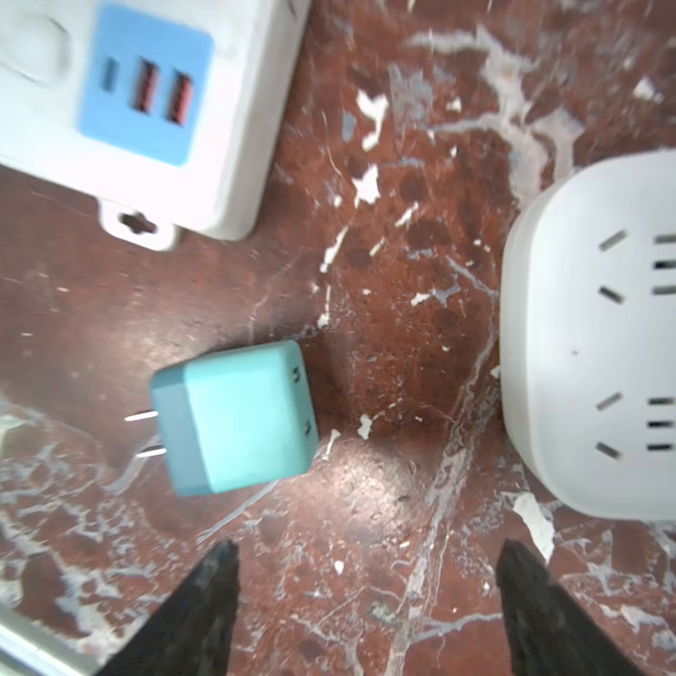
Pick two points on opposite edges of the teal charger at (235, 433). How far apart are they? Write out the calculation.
True span: about 4.1 cm
Edge pixels: (218, 352), (246, 485)
Apparent span = sqrt((246 - 218)^2 + (485 - 352)^2) = 136 px
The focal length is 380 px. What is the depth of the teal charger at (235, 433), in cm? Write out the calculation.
Distance from the camera = focal length * true span / apparent span = 380 * 4.1 / 136 = 11.5 cm
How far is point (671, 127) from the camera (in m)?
0.126
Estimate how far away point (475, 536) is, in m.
0.148
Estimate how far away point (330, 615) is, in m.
0.156
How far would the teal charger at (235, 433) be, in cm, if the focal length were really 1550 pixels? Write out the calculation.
Distance from the camera = focal length * true span / apparent span = 1550 * 4.1 / 136 = 46.7 cm
